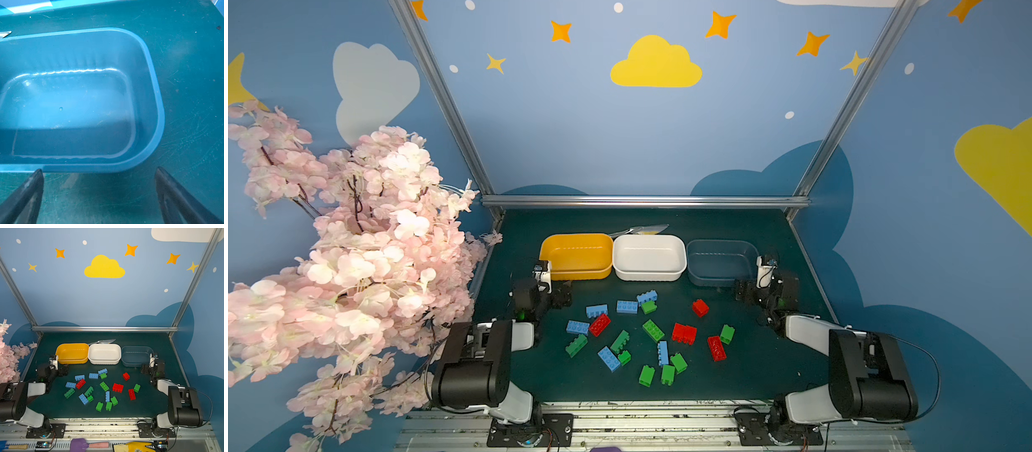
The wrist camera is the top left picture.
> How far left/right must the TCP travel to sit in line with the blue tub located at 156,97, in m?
right by 0.06
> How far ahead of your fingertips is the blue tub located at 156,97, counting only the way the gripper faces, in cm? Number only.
4
